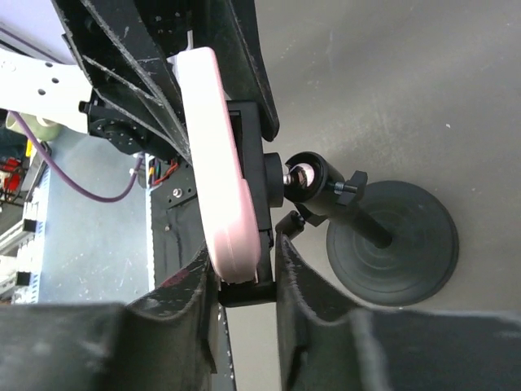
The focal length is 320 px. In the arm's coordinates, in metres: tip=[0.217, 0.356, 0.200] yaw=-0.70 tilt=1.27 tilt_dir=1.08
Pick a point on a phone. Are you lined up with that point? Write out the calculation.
Phone: at (220, 179)
Spot straight below the gripper: (360, 275)
Offset right in the image ~ 0.030 m (as if seen from straight overhead; perspective puts the point's pixel left of the landing spot)
Offset up in the image ~ 0.003 m
Image right, in the arm's axes = (cos(yaw), sin(yaw)) = (cos(-0.70), sin(-0.70)) = (0.765, -0.644)
Image up, in the arm's axes = (-sin(yaw), cos(yaw)) = (0.644, 0.765)
Move = offset right * image right + offset up * image up = 0.030 * (0.765, -0.644) + 0.003 * (0.644, 0.765) = (0.025, -0.017) m
New position = tip + move = (0.217, 0.356) + (0.025, -0.017) = (0.242, 0.339) m
Distance to move = sqrt(0.025**2 + (-0.017)**2) = 0.030 m
Lined up (within 0.02 m)? 0.030 >= 0.02, so no
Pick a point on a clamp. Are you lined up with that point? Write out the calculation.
Clamp: at (248, 289)
Spot straight below the gripper: (360, 275)
Offset right in the image ~ 0.011 m (as if seen from straight overhead; perspective puts the point's pixel left of the landing spot)
Offset up in the image ~ -0.024 m
Image right, in the arm's axes = (cos(yaw), sin(yaw)) = (cos(-0.70), sin(-0.70)) = (0.765, -0.644)
Image up, in the arm's axes = (-sin(yaw), cos(yaw)) = (0.644, 0.765)
Move = offset right * image right + offset up * image up = 0.011 * (0.765, -0.644) + (-0.024) * (0.644, 0.765) = (-0.007, -0.025) m
New position = tip + move = (0.217, 0.356) + (-0.007, -0.025) = (0.210, 0.331) m
Distance to move = sqrt((-0.007)**2 + (-0.025)**2) = 0.026 m
Lined up (within 0.02 m)? 0.026 >= 0.02, so no
